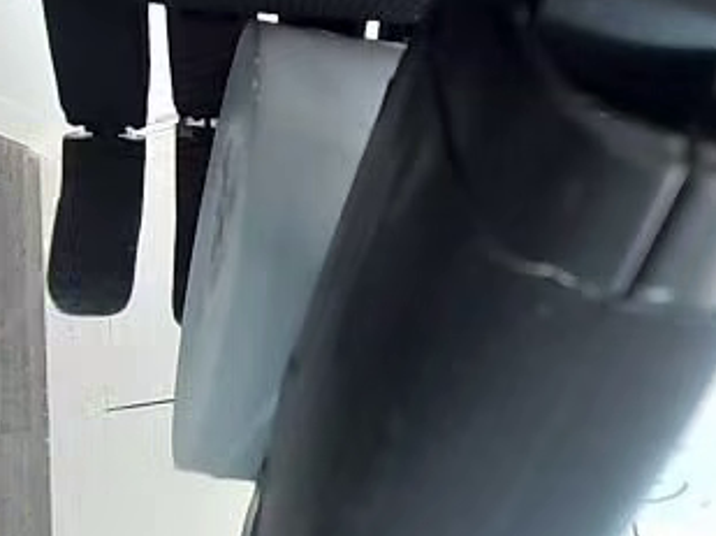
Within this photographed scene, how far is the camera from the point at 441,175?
0.05 metres

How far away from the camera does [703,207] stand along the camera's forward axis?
0.157ft

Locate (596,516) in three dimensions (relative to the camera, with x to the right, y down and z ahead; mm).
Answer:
(20, 20, 62)

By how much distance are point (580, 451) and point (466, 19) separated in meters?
0.04

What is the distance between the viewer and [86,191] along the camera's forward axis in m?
0.14

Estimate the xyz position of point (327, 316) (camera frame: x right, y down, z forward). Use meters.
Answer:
(-0.003, 0.004, 0.067)

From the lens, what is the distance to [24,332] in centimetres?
89.9

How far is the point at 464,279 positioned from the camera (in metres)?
0.05

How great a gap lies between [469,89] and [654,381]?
0.085ft

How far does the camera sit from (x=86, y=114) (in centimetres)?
14.0

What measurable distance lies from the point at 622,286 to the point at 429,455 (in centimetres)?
2.1

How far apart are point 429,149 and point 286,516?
4.0 centimetres

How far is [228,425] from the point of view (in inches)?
3.87

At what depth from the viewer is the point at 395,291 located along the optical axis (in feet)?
0.19

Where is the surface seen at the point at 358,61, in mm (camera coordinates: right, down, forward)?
(0, -29, 96)

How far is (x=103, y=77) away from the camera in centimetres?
13.2
